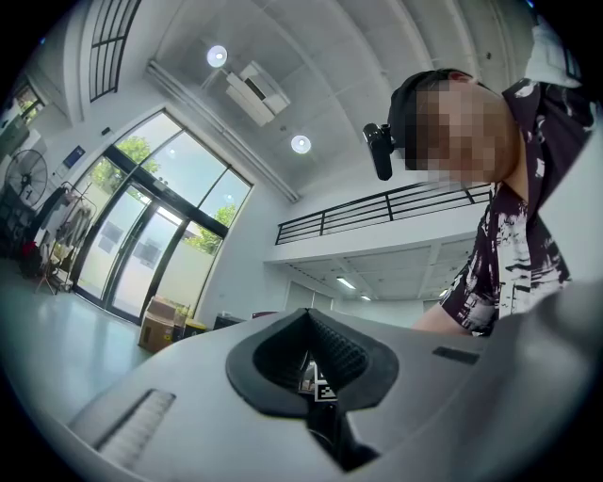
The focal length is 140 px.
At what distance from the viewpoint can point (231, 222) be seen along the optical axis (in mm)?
3548

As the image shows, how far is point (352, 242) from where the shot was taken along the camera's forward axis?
101.76 inches

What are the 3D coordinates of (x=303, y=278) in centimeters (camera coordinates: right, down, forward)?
(3.1, 138.9, 500.1)

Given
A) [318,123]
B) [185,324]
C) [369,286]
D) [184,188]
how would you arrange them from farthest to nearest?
[369,286]
[318,123]
[184,188]
[185,324]

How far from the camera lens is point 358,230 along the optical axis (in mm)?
2618

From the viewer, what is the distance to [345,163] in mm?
4121

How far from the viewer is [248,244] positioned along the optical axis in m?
3.582

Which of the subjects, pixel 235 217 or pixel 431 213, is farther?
pixel 235 217

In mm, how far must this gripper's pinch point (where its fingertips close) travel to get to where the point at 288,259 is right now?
3309

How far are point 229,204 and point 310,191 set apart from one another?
8.286 ft

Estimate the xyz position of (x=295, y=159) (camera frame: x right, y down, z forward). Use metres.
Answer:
(-0.269, -2.836, 4.656)

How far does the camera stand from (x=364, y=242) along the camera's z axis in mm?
2445

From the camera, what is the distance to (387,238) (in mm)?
2213

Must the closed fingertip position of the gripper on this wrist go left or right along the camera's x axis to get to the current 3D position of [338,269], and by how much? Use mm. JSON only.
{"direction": "right", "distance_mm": 1027}

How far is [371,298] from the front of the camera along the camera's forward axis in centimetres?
593.7

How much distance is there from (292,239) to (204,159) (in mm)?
3330

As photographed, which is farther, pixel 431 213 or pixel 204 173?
pixel 204 173

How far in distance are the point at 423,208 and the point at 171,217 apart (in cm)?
511.3

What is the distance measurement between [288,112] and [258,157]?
1624 mm

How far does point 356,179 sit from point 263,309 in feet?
14.187

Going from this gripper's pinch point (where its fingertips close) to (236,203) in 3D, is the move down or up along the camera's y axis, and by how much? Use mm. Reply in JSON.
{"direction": "up", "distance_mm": 1071}

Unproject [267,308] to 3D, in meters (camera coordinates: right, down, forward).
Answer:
(-0.973, 1.874, 3.593)

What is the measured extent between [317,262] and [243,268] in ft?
6.304

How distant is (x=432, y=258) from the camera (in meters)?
2.250

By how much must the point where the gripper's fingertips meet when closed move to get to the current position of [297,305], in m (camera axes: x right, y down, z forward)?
(-0.204, 2.208, 4.504)

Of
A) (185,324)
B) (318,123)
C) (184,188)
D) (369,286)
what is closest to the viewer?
(185,324)

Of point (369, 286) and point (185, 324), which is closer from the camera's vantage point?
point (185, 324)
